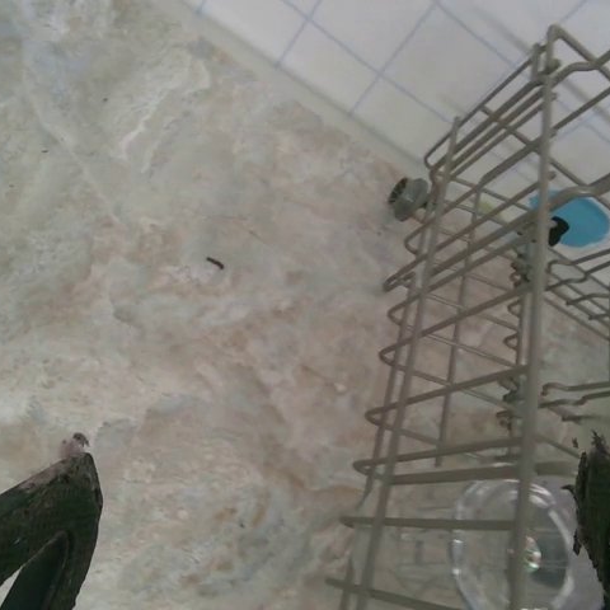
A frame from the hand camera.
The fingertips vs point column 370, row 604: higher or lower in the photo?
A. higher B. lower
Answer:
A
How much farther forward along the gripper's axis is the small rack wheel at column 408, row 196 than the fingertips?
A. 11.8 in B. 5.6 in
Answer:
A
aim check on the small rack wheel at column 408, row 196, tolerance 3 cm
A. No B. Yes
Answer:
A
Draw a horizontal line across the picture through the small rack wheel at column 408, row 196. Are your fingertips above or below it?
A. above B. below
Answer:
B
